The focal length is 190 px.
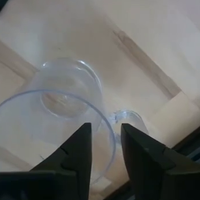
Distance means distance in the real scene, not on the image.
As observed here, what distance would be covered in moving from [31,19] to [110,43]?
0.069 meters

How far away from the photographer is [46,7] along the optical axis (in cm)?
14.9

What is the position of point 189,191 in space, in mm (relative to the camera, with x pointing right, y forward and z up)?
(23, 49, -24)

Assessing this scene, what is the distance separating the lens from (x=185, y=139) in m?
0.209

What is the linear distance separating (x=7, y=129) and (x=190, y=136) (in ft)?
0.643

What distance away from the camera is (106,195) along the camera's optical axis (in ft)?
0.797

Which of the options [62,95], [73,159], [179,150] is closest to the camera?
[73,159]

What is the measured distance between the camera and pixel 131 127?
10.2cm

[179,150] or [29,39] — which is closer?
[29,39]

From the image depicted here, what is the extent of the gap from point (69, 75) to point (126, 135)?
0.097 metres

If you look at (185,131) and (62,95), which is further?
(185,131)

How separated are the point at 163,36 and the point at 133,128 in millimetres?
103

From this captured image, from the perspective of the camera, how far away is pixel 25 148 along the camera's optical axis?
20.6 centimetres

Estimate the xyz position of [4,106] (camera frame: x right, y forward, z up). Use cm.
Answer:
(-9.6, 18.4, -0.6)

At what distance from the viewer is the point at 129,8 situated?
15.3 cm

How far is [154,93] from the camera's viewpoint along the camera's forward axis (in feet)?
0.612

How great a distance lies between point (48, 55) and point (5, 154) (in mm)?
125

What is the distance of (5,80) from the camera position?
0.173 m

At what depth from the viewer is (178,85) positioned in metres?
0.185

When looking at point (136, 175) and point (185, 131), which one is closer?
point (136, 175)

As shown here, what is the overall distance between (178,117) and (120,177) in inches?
3.90

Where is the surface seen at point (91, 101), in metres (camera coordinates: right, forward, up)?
(-0.009, 0.185, -0.001)

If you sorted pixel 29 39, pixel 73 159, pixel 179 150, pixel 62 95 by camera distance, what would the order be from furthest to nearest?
1. pixel 179 150
2. pixel 62 95
3. pixel 29 39
4. pixel 73 159
